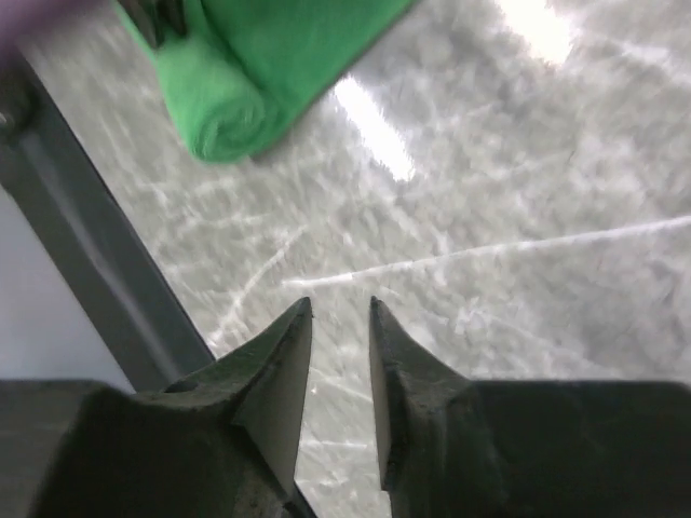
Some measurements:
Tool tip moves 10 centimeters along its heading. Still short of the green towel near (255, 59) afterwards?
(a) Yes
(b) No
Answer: (a)
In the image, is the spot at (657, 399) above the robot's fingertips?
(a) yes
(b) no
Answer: (b)
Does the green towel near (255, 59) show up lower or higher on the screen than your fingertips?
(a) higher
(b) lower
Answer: (a)
